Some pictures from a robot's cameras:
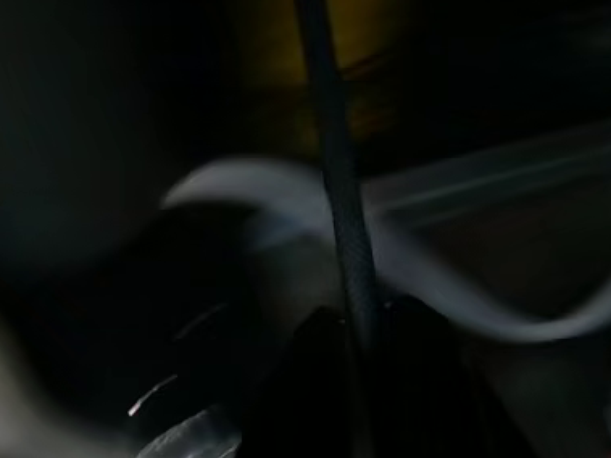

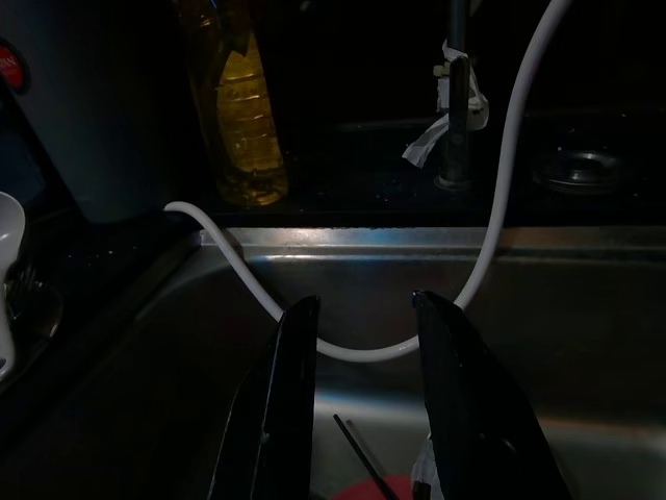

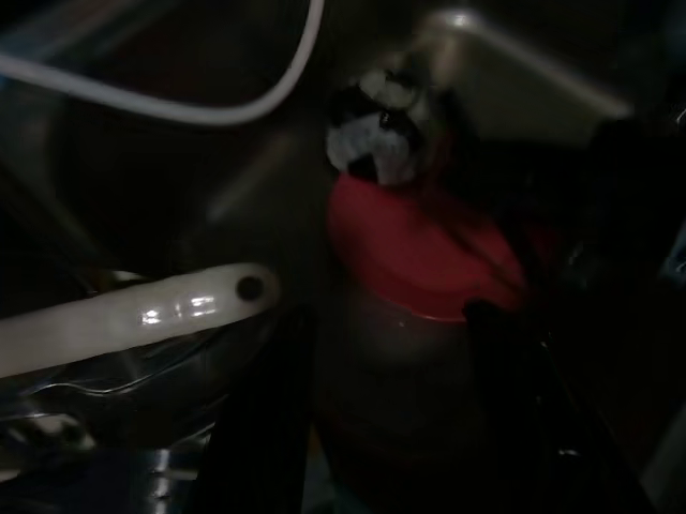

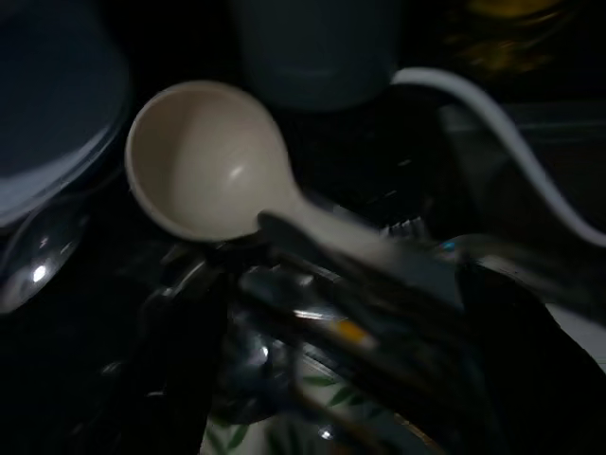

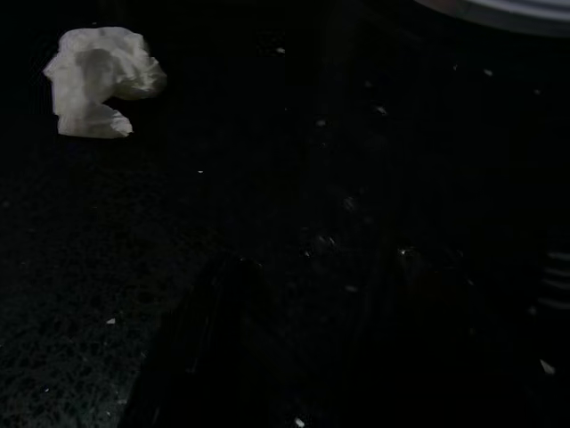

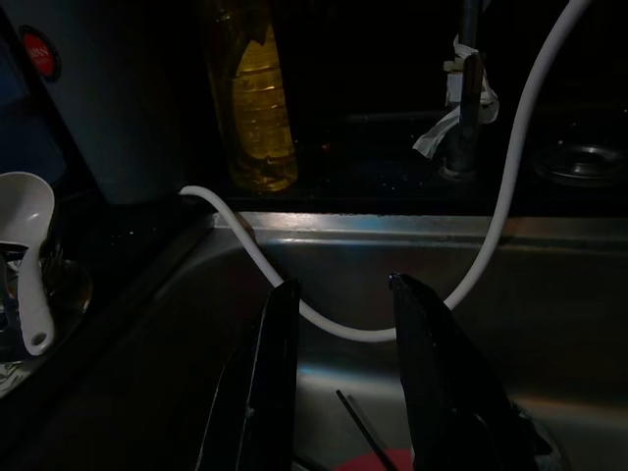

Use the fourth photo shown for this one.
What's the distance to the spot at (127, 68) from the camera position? 25.3 cm or so.
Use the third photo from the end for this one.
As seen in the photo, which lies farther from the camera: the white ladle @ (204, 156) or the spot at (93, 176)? It would be the spot at (93, 176).
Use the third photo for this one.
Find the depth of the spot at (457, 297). Its depth is about 36.9 cm.
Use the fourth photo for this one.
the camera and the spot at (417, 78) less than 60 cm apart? Yes.
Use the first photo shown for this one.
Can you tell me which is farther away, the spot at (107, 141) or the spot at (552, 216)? The spot at (552, 216) is further.
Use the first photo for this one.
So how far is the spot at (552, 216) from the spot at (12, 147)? Roughly 29.0 cm in a straight line.
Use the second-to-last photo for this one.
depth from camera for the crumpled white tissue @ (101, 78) About 13.5 cm from the camera.
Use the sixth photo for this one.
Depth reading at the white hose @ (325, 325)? I'd estimate 36.9 cm.
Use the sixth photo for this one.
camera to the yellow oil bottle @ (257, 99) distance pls Around 38.3 cm.
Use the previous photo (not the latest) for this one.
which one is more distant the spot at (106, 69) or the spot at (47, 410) The spot at (106, 69) lies farther out.
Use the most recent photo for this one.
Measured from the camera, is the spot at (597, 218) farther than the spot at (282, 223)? No.
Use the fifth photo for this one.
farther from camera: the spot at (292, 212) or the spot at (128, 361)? The spot at (292, 212) is deeper.
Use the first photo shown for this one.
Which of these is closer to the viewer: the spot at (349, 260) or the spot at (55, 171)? The spot at (349, 260) is in front.
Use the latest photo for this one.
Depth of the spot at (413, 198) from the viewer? Approximately 36.2 cm.
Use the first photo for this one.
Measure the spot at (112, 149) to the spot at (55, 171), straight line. roughly 2.3 cm
